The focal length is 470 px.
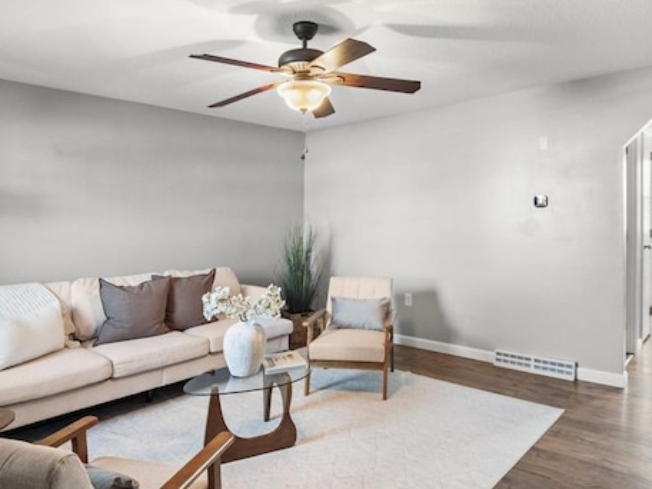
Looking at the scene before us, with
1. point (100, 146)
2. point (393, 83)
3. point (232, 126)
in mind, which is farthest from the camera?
point (232, 126)

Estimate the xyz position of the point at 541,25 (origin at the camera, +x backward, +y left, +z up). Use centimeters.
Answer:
(-261, -125, 127)

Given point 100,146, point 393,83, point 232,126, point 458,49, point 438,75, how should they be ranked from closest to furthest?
point 393,83 → point 458,49 → point 438,75 → point 100,146 → point 232,126

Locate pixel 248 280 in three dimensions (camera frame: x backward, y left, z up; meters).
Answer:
(-5.45, 0.87, -0.41)

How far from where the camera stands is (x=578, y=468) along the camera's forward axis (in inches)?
95.9

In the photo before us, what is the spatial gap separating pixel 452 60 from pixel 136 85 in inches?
100

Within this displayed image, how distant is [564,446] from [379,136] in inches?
139

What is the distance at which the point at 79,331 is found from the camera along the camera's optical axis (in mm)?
3764

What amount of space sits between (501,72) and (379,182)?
1.95m

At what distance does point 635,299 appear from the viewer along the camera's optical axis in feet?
14.6

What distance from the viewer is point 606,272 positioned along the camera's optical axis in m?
3.58

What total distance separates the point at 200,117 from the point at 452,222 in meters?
2.81

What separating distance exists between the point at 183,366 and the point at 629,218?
14.2 ft

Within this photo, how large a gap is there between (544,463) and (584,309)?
1670 millimetres

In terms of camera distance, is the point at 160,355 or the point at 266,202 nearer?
the point at 160,355

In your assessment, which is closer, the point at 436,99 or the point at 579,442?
the point at 579,442

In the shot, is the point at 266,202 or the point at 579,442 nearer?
the point at 579,442

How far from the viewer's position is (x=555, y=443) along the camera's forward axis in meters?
2.71

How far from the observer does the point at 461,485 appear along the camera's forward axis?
7.68 feet

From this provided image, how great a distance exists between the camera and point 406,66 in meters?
3.39

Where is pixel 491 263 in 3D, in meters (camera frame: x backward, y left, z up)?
(-4.29, -1.56, -0.18)

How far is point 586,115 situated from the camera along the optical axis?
365cm

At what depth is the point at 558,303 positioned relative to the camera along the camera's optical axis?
3864 mm
